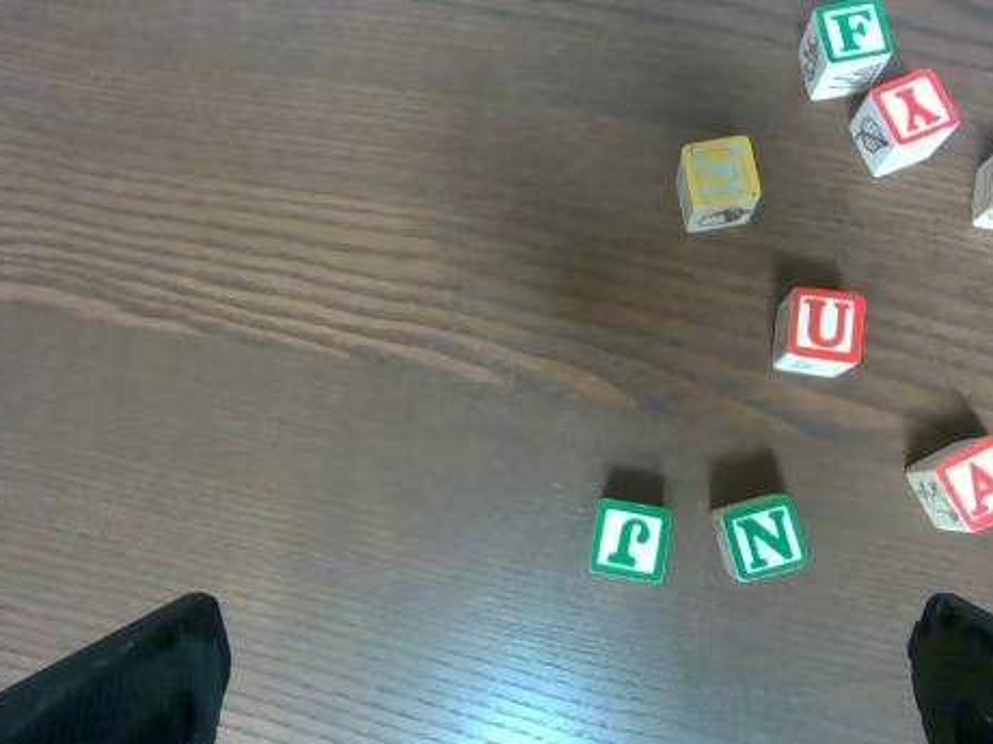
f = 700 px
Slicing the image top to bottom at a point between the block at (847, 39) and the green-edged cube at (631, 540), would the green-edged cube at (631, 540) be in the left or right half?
Left.

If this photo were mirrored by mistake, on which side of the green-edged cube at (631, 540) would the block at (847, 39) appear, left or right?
Left.

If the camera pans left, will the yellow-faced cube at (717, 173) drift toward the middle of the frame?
No.

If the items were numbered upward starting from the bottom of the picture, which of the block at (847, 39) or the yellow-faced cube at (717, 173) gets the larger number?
The block.

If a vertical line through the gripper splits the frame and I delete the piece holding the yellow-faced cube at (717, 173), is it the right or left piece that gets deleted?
Right.

